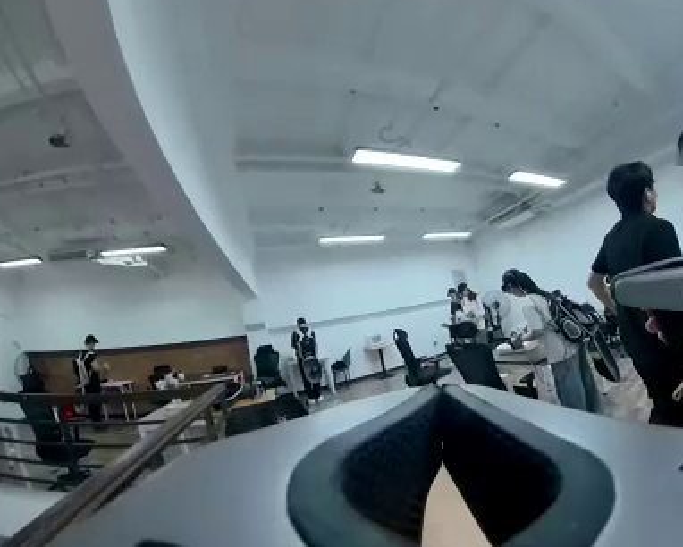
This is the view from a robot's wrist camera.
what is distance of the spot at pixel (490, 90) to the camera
2.52 metres

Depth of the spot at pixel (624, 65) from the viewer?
1.60 metres

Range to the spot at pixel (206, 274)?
5.69 metres

